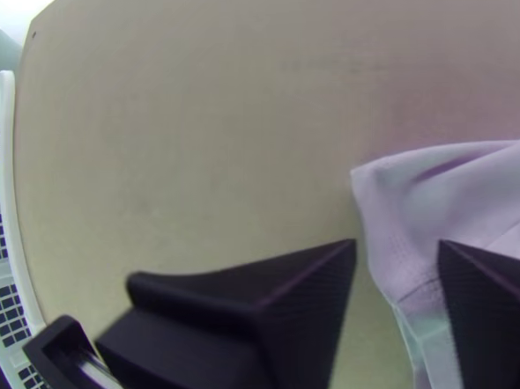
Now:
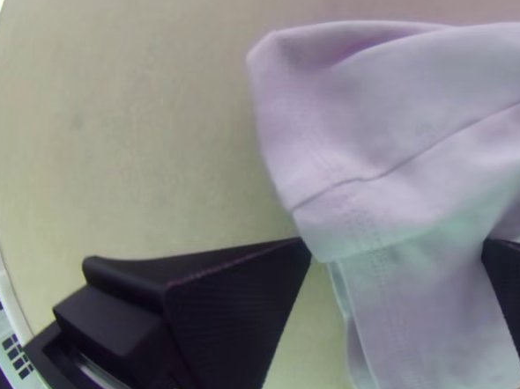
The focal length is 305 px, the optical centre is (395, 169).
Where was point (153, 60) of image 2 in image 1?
[237, 160]
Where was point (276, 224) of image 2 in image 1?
[363, 301]
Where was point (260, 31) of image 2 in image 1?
[342, 143]
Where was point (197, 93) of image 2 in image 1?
[289, 197]
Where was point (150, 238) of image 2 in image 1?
hidden
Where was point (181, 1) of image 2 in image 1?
[258, 104]
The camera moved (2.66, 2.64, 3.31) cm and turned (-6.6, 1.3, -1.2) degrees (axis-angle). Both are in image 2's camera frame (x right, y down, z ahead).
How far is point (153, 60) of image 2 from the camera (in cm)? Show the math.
Match in image 1: (237, 160)
Lens distortion: too large to triangulate
Estimated depth ≈ 9.3 cm
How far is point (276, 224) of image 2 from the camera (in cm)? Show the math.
Match in image 1: (363, 301)
Lens distortion: too large to triangulate
Estimated depth ≈ 11.1 cm
